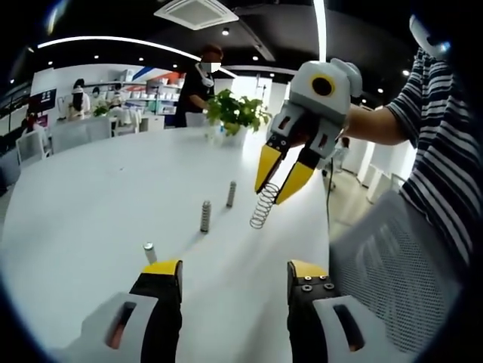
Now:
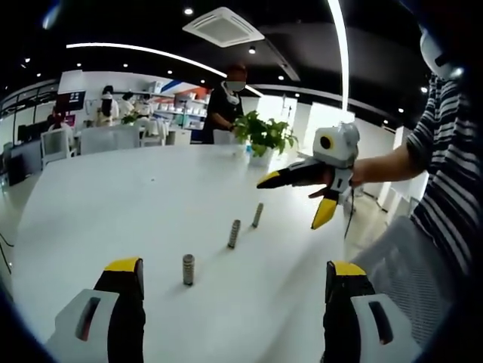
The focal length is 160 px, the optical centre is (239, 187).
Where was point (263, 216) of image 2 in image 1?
[237, 195]
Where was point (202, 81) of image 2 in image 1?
[174, 65]
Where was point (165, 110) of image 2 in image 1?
[137, 98]
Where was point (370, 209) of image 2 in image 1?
[350, 185]
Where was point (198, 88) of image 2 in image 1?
[171, 73]
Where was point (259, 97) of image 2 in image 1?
[233, 78]
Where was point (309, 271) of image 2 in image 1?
[290, 251]
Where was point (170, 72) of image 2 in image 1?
[141, 59]
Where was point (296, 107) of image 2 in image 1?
[270, 87]
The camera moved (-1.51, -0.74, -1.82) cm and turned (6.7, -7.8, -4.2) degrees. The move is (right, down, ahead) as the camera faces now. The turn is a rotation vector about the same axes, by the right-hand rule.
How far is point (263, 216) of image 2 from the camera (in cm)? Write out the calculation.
In image 1: (237, 195)
Lens distortion: small
With the camera's turn undone = (237, 195) rotated by (-6.7, 7.8, 4.2) degrees = (258, 215)
Parallax in x = 258 − 263 = -5 px, too small to triangulate
Depth by eye ≈ 40.7 cm
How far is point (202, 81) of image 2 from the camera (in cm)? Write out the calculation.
In image 1: (174, 65)
Lens distortion: too large to triangulate
Depth by eye ≈ 453.8 cm
